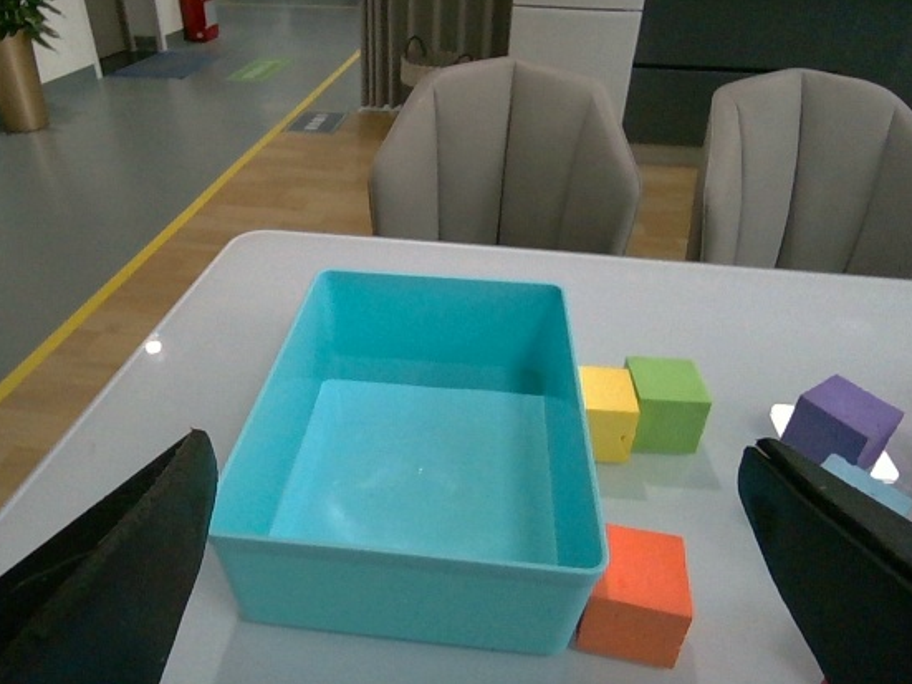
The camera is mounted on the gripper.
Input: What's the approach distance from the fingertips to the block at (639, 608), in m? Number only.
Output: 0.178
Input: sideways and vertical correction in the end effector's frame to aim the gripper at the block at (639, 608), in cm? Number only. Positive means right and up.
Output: [+12.8, -28.0]
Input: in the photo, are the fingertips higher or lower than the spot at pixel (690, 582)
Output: higher
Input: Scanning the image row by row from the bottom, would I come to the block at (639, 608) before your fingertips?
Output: yes
